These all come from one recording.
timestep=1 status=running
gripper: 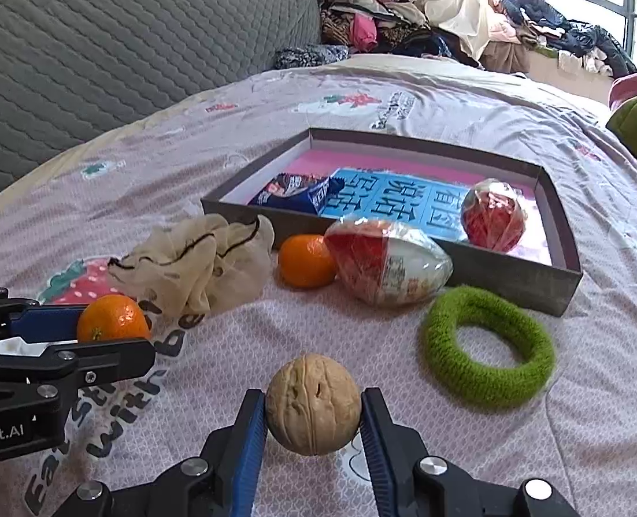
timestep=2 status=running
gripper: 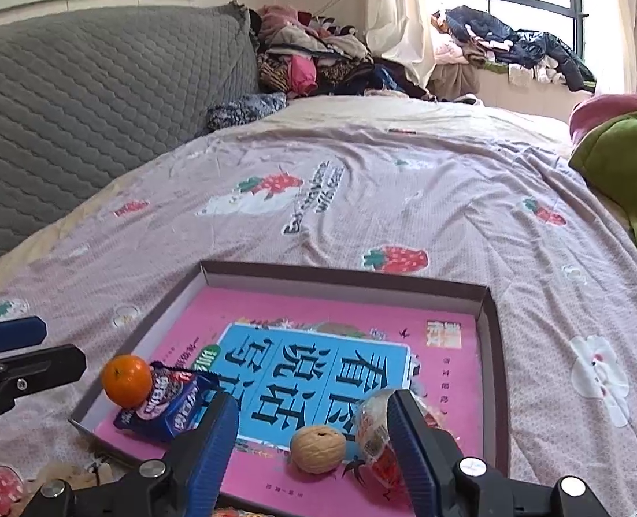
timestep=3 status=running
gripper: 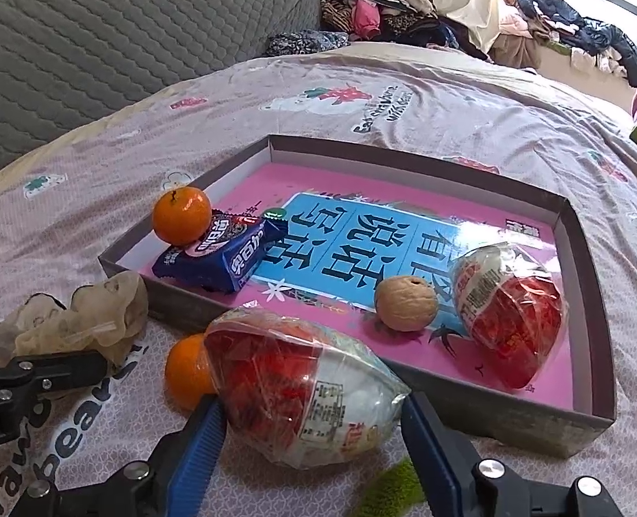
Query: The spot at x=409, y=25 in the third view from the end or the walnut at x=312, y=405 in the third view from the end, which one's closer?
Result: walnut at x=312, y=405 in the third view from the end
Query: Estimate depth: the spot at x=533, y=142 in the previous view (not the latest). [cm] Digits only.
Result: 87.7
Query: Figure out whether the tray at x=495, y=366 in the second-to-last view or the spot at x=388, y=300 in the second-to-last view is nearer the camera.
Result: tray at x=495, y=366 in the second-to-last view
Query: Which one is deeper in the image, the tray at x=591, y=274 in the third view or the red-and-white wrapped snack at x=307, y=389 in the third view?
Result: tray
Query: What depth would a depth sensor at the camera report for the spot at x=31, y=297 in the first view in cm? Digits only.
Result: 24.8
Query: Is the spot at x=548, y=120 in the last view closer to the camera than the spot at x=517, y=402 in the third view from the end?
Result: no
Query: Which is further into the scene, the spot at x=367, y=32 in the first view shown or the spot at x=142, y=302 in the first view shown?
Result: spot at x=367, y=32 in the first view shown
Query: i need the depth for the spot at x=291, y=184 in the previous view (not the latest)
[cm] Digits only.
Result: 59.6
